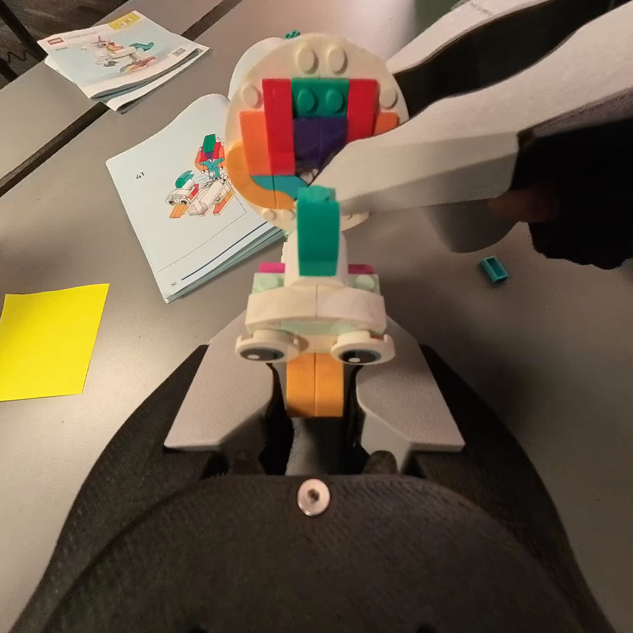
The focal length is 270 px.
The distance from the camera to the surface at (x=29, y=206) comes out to 23 cm.
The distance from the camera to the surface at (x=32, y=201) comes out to 24 cm.
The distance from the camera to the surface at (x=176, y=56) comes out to 29 cm.
